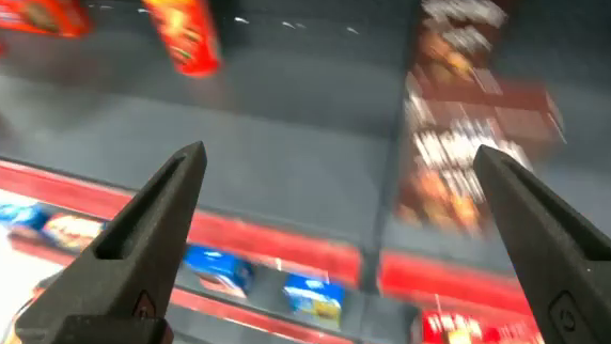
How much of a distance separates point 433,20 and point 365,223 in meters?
0.263

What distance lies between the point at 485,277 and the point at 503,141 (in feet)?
0.472

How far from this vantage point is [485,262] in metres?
0.342

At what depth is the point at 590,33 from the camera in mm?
423

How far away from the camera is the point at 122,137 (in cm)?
45.6

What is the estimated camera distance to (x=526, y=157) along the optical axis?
272mm

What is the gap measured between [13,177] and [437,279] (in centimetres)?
52.1

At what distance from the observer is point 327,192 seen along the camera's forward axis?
15.64 inches

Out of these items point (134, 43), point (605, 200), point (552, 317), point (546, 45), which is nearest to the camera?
point (552, 317)

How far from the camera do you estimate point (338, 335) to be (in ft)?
2.285

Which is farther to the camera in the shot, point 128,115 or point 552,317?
point 128,115

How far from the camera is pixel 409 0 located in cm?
44.7

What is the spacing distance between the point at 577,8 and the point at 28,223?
1.042 m

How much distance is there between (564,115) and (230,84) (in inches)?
17.74

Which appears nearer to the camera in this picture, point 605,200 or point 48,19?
point 605,200

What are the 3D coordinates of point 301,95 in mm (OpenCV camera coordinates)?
(-5, -107, 486)

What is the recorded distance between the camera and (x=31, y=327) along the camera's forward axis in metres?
0.063

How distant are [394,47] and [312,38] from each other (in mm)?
124

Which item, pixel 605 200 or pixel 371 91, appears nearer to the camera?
pixel 605 200

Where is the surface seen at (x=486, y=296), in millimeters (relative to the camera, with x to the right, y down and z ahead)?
(177, 122, 335)

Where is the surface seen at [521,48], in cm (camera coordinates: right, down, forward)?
(29.6, -16.9, 46.0)

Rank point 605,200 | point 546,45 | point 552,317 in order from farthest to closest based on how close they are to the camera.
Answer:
point 546,45
point 605,200
point 552,317

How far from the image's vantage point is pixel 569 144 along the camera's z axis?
1.321 ft
